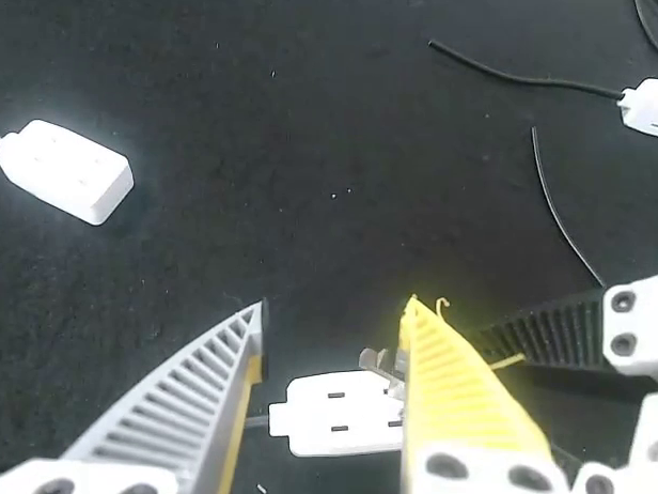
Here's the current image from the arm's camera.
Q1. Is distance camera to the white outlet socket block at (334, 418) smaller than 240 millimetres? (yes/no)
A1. Yes.

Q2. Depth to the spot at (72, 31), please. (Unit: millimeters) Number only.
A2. 264

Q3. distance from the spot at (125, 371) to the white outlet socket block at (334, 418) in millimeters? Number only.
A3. 83

